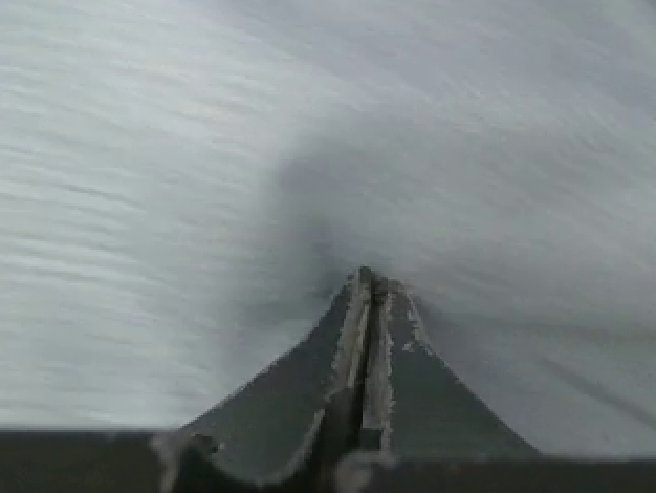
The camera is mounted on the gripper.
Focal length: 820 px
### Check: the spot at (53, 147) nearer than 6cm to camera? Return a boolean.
false

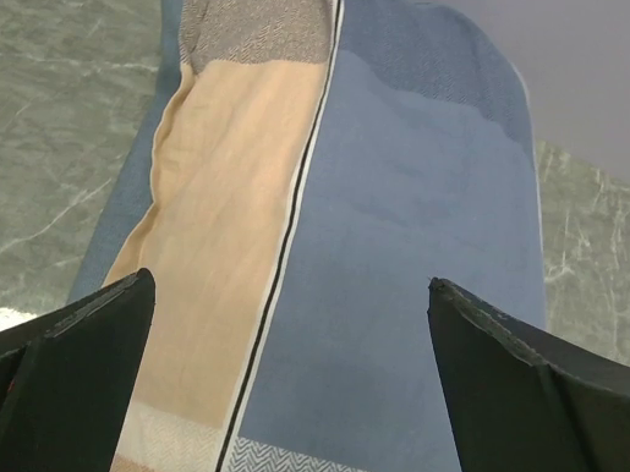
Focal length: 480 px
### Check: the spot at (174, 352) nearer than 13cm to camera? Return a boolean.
false

